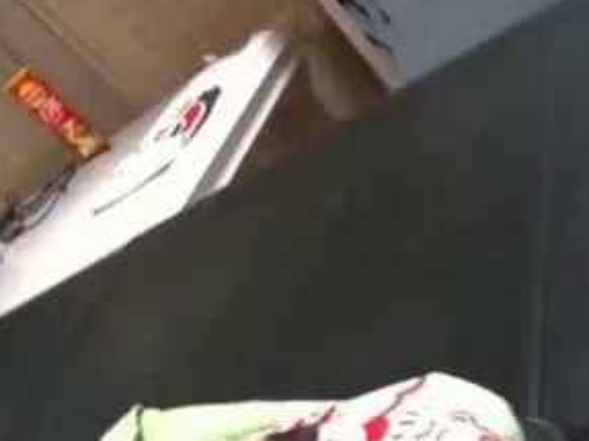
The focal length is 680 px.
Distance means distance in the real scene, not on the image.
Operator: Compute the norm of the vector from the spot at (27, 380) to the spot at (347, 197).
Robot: 41.5 centimeters.
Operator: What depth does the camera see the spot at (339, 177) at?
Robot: 51.2 centimeters.
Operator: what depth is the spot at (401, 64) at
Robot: 315.3 centimeters.
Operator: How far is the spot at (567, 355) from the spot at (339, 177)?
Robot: 29.0 centimeters.
